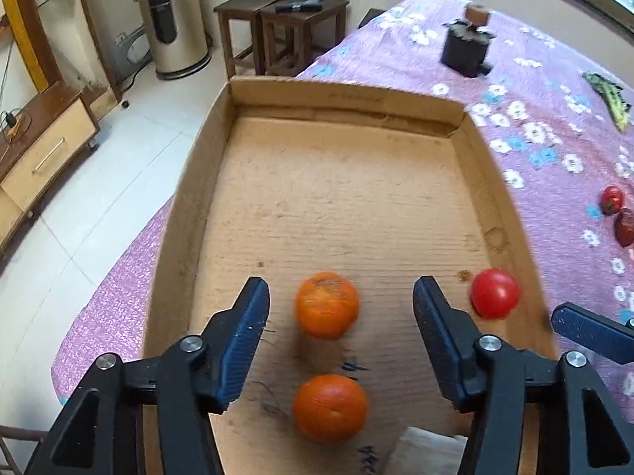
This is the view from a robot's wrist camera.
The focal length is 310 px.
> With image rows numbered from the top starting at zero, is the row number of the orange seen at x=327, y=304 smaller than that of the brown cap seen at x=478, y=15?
No.
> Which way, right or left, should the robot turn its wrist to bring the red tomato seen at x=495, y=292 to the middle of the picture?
Right.
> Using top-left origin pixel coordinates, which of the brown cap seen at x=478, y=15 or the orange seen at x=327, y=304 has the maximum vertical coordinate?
The orange.
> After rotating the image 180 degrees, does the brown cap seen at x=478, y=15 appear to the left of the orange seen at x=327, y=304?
Yes.
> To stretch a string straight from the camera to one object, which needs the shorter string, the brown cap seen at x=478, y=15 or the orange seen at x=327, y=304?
The orange.
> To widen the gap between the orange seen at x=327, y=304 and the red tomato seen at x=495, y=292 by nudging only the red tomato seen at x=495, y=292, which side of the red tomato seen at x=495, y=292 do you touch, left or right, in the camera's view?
Left.
